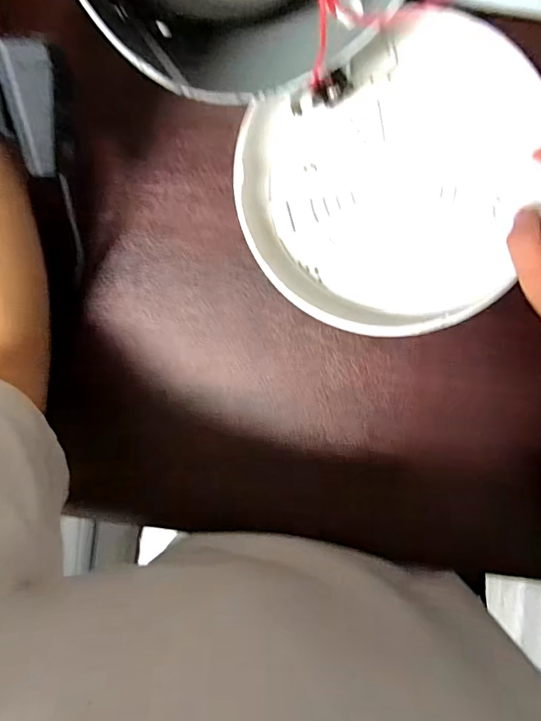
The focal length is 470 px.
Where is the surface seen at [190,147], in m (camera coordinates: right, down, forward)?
(-0.060, -0.161, 0.357)

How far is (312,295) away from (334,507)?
16.1cm

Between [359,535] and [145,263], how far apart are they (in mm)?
264

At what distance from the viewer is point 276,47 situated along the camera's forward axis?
306mm

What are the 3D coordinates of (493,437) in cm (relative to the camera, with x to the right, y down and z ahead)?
(15.7, 5.4, 32.3)

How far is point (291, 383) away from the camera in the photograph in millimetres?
350

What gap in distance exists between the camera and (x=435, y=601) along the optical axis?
297mm

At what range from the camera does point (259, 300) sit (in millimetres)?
348

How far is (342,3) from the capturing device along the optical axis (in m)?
0.285

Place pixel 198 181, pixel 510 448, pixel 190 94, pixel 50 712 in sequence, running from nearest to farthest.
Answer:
1. pixel 50 712
2. pixel 190 94
3. pixel 510 448
4. pixel 198 181

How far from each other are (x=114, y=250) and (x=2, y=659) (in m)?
0.271

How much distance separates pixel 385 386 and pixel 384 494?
83 mm

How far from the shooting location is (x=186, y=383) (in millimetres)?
361

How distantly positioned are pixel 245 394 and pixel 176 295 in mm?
93

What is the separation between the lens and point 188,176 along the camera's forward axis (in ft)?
1.171

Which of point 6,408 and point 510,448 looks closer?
point 6,408

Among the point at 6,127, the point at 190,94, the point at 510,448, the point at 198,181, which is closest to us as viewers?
the point at 190,94

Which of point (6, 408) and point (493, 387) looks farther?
point (493, 387)

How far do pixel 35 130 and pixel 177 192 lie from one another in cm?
10.7

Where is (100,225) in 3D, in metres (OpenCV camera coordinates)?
(-0.131, -0.104, 0.365)

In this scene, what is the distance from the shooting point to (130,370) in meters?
0.367

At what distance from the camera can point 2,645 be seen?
0.604 feet

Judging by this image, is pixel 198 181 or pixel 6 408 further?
pixel 198 181
